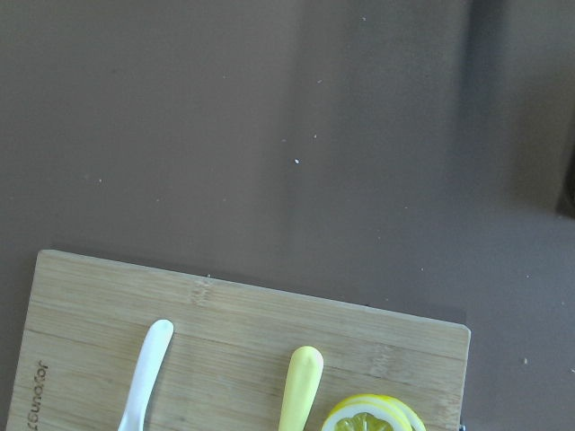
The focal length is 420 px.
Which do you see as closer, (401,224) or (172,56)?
(401,224)

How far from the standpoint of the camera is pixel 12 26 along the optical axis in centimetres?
38.0

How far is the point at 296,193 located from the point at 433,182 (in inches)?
3.91

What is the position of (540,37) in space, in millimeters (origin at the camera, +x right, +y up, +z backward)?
(176, 124, -289)

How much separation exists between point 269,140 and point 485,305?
194 mm

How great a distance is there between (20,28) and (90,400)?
332 mm

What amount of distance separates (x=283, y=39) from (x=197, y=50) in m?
0.07

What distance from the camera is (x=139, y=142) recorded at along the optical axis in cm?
34.4

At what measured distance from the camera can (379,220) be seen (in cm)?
30.0

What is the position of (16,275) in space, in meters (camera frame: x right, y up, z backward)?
(-0.234, -0.053, -0.356)

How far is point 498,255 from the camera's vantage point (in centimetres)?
28.3

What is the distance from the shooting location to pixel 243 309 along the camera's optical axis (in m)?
0.30

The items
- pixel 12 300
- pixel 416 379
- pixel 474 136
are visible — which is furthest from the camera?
pixel 12 300

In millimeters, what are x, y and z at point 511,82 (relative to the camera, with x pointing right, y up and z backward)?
(156, 93, -290)

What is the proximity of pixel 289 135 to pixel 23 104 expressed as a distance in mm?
246

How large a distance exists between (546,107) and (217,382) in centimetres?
29.9

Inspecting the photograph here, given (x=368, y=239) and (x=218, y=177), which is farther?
(x=218, y=177)

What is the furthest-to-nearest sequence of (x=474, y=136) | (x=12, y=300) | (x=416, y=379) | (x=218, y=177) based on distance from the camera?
(x=12, y=300), (x=218, y=177), (x=474, y=136), (x=416, y=379)

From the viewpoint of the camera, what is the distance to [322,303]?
28.7cm

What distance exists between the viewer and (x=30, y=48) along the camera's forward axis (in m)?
0.37

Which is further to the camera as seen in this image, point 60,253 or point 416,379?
point 60,253

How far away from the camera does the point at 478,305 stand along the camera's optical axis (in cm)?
28.2

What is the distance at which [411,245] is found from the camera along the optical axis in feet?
0.97
